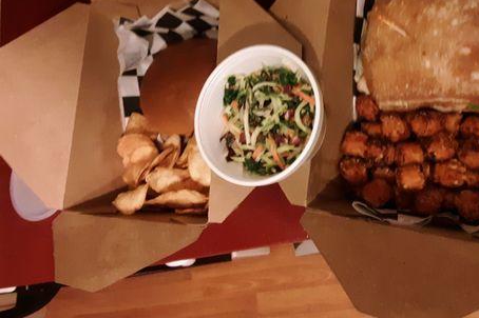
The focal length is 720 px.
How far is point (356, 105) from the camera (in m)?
0.602
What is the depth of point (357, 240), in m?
0.486
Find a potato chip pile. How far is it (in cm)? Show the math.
Position in the image: (160, 172)
Endpoints: (121, 136), (206, 211)
Apparent size = √((206 - 121)² + (211 - 136)²) = 113 px
Real size ≈ 9.3 cm
Distance from the camera = focal length × real size / apparent size = 720 × 9.3 / 113 = 59.3 cm
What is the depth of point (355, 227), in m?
0.489
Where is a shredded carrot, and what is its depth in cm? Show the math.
Position in the image: (275, 154)
Endpoints: (268, 138), (282, 167)
Apparent size = √((282 - 268)² + (167 - 138)²) = 32 px
Real size ≈ 2.5 cm
Distance from the camera = focal length × real size / apparent size = 720 × 2.5 / 32 = 56.2 cm
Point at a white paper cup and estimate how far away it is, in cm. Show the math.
Position in the image: (215, 112)
Endpoints: (222, 177), (276, 46)
Apparent size = √((276 - 222)² + (177 - 46)²) = 142 px
Real size ≈ 11.0 cm
Distance from the camera = focal length × real size / apparent size = 720 × 11.0 / 142 = 55.8 cm
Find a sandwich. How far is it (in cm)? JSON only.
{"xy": [453, 43], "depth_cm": 56.0}
